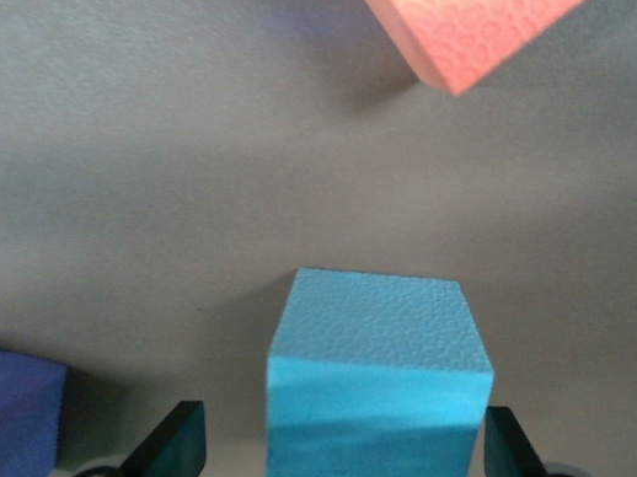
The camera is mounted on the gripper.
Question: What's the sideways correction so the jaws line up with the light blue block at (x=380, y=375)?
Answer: 0.012 meters right.

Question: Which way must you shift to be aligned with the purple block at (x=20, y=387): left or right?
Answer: Left.

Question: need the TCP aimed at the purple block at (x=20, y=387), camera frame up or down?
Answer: Up.

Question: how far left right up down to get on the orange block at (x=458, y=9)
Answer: 0.025 meters right, then 0.112 meters up.

